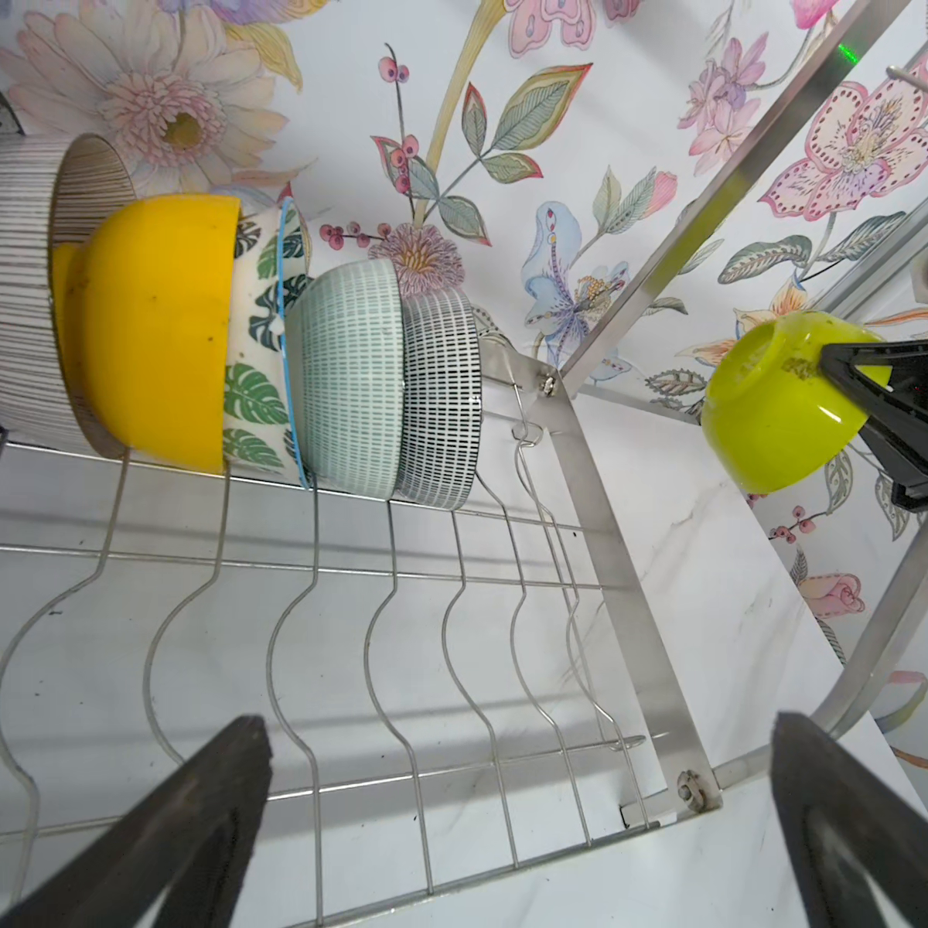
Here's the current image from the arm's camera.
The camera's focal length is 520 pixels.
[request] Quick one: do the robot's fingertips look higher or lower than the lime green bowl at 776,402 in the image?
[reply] In the image, the robot's fingertips appear lower than the lime green bowl at 776,402.
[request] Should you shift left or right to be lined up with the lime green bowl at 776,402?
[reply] The answer is right.
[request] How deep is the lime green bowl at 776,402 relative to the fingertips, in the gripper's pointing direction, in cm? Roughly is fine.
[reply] Around 19 cm forward.
